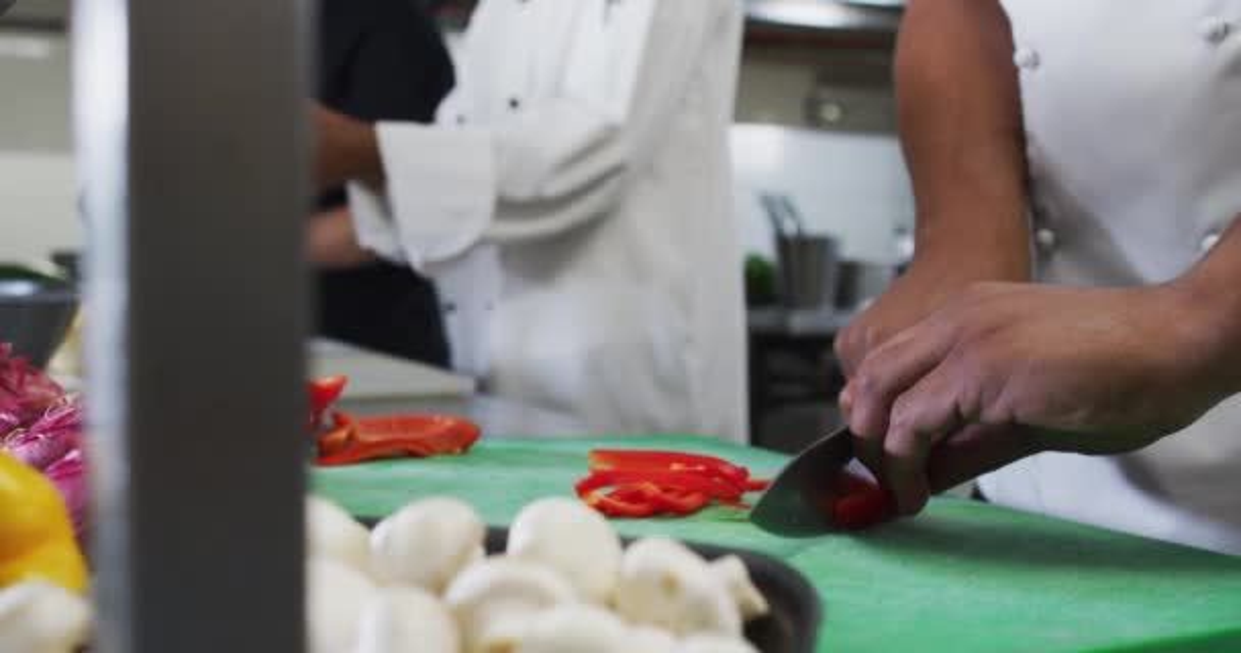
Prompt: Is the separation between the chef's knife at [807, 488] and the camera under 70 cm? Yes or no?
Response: No

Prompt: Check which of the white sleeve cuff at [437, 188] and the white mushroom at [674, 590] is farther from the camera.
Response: That's the white sleeve cuff.

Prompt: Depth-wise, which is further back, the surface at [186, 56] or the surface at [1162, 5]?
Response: Probably the surface at [1162, 5].

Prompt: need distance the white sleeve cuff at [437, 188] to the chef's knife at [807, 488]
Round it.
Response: About 92 cm, straight-line.

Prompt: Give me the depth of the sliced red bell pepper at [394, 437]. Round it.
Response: 144 cm, roughly.

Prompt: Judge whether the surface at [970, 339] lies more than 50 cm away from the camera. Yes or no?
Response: Yes

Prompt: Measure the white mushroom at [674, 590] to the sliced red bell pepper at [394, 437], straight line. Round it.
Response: Roughly 65 cm.

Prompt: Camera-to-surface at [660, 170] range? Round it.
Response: 210 cm, roughly.

